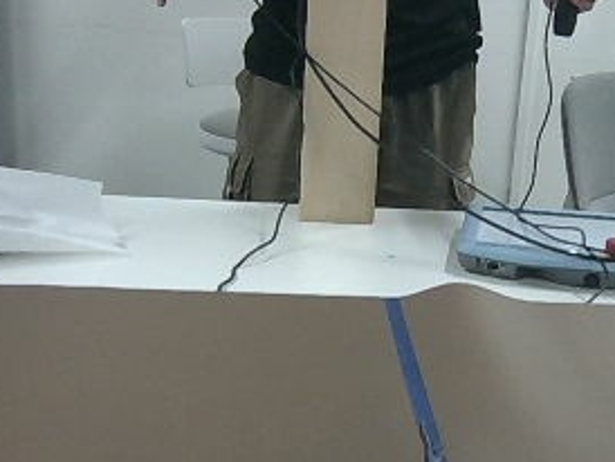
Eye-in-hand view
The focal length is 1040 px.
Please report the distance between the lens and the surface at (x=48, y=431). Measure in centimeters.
Roughly 50.3 centimeters
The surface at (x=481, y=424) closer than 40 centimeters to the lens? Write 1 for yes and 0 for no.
0
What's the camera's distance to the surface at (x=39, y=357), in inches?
Roughly 23.2 inches
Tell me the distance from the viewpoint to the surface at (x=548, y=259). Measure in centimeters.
Roughly 109.0 centimeters
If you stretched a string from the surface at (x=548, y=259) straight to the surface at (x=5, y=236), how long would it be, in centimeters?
Roughly 55.4 centimeters
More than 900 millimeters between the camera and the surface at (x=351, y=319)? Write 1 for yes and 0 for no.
0
